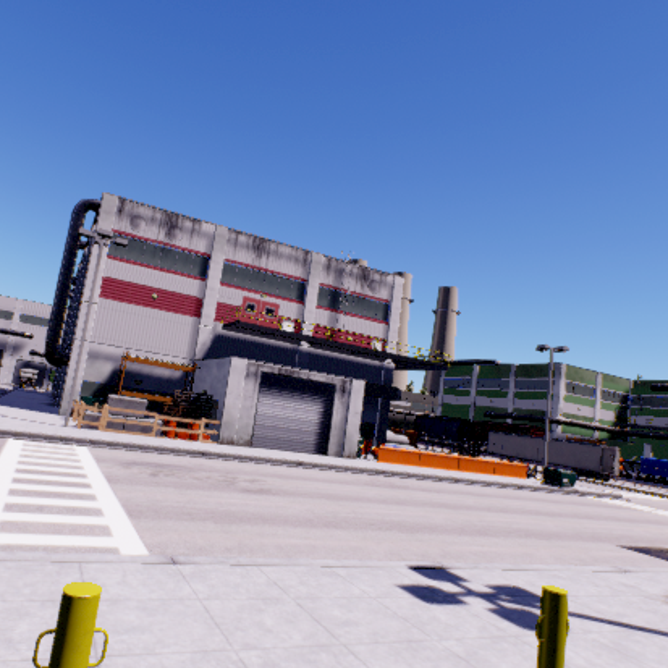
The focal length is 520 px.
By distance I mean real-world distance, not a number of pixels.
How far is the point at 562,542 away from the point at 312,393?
17.6m

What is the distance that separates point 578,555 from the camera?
1450 cm

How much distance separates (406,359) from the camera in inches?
1619

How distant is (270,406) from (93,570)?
23.9 meters

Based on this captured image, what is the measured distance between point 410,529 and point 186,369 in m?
22.7

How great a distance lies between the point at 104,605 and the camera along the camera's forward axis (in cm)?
536

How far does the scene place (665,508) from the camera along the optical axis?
35448mm

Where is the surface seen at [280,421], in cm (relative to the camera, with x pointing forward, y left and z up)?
(3037, 335, -519)

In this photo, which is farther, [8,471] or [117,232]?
[117,232]

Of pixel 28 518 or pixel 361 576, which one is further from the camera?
pixel 28 518

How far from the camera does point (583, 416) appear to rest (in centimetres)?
8253

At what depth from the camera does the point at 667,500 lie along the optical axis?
144ft

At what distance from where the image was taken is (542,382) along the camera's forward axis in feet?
273

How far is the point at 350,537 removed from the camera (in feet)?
39.1

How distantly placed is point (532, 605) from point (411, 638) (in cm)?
307

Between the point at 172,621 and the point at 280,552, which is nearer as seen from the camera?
the point at 172,621

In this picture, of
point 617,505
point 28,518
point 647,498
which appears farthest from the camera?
point 647,498

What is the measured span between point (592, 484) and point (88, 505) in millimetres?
50645

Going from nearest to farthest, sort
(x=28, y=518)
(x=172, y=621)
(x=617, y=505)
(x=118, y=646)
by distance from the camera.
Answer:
(x=118, y=646) → (x=172, y=621) → (x=28, y=518) → (x=617, y=505)

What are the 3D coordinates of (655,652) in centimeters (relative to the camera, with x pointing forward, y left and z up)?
(723, -405, -410)

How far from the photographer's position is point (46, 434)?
64.6ft

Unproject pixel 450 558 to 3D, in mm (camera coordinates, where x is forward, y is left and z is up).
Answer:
(11590, -2413, -4871)

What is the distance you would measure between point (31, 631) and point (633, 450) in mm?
86796
